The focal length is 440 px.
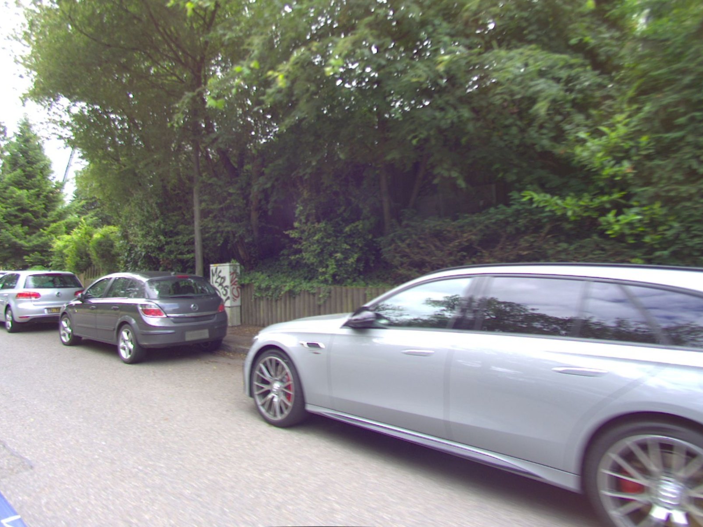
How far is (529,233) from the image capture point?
23.3 ft

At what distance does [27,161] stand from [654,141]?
29.0m

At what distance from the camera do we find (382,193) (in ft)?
29.6

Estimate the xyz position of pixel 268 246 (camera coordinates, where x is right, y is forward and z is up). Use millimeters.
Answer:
(-2552, 13245, 516)

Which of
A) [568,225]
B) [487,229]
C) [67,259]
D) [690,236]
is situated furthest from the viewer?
[67,259]

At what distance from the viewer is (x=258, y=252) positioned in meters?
11.3

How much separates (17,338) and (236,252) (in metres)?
5.59

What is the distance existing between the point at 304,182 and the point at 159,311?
5.24 meters

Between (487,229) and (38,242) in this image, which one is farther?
(38,242)

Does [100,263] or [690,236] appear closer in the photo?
[690,236]

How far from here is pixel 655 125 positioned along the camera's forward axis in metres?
5.36

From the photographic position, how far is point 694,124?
5307 mm

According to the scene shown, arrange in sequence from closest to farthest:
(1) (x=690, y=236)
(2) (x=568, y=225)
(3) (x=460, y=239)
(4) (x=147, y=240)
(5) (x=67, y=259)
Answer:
(1) (x=690, y=236) < (2) (x=568, y=225) < (3) (x=460, y=239) < (4) (x=147, y=240) < (5) (x=67, y=259)

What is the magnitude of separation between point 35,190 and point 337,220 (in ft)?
76.0

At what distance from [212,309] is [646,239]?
643cm

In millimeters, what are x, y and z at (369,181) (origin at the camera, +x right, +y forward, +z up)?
(363, 9312, 1688)

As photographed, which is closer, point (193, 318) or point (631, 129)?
point (631, 129)

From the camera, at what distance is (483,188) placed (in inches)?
396

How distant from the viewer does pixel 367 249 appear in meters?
9.09

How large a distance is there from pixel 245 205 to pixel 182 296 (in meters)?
4.23

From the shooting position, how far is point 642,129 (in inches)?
214

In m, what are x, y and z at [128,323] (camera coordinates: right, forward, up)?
(-3.58, 6.83, -0.94)

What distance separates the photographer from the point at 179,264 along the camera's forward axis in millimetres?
12351
